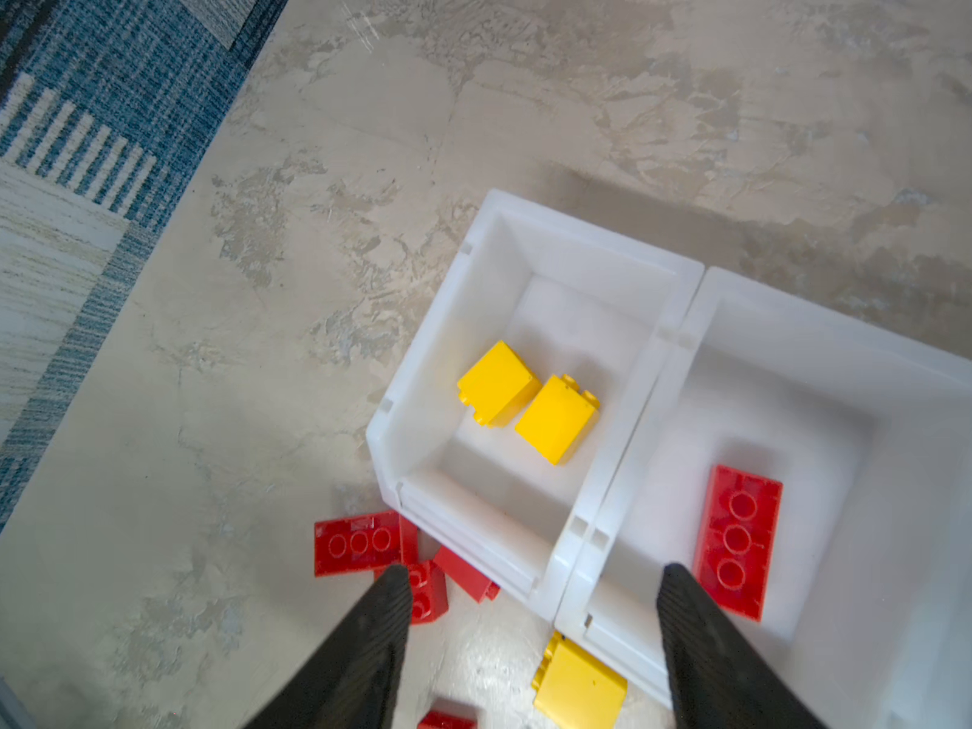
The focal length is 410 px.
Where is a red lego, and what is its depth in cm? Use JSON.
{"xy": [738, 525], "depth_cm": 20.9}
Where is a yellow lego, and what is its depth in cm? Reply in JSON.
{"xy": [580, 689], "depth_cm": 20.7}
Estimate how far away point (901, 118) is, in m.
0.257
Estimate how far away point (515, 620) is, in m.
0.251
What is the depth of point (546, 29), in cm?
34.3
